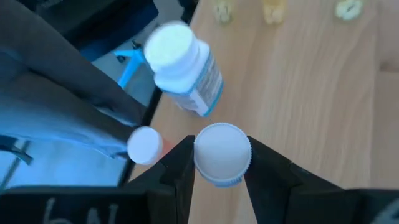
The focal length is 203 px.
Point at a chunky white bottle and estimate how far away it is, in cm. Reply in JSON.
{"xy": [185, 67], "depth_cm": 14.5}
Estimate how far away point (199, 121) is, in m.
0.202
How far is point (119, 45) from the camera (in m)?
0.973
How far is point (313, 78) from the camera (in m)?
0.184
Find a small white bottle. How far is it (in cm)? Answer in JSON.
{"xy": [223, 153], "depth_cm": 8.4}
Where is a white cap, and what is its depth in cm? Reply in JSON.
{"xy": [144, 144], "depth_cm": 13.8}
